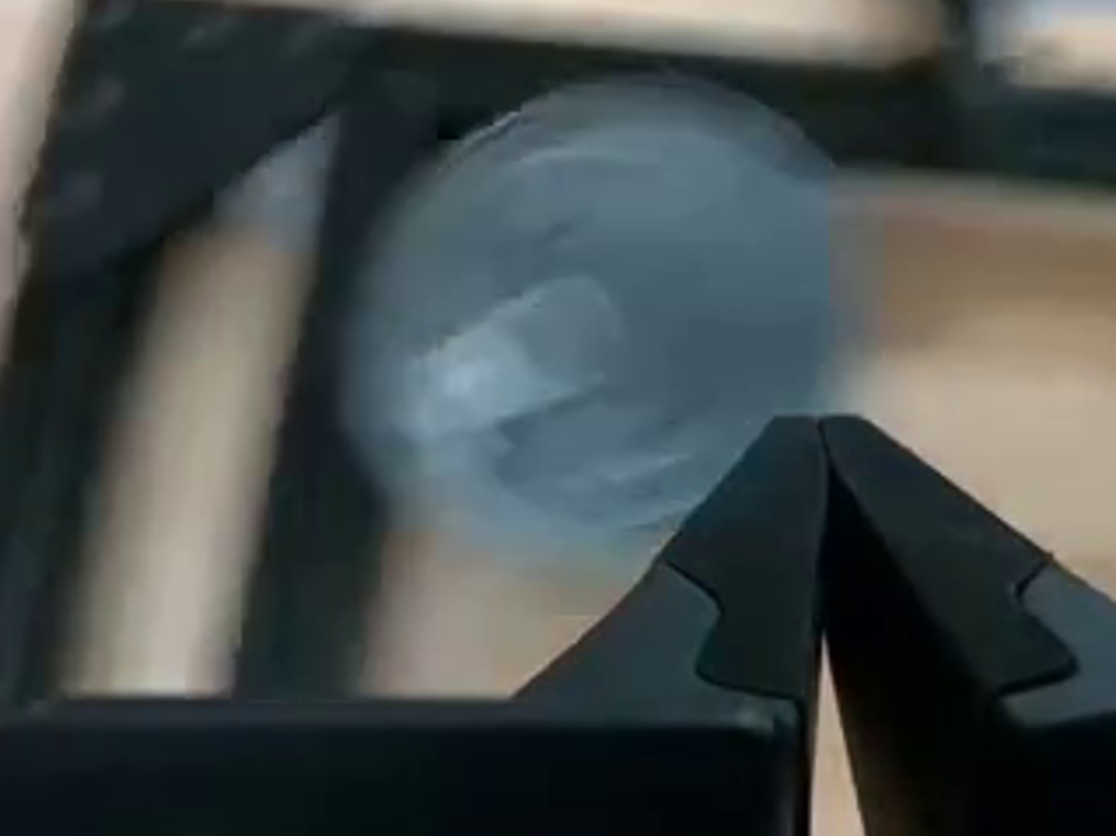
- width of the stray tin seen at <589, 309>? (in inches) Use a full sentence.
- The estimated width of the stray tin seen at <589, 309> is 4in.
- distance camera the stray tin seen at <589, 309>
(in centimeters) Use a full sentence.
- The stray tin seen at <589, 309> has a depth from the camera of 22cm.
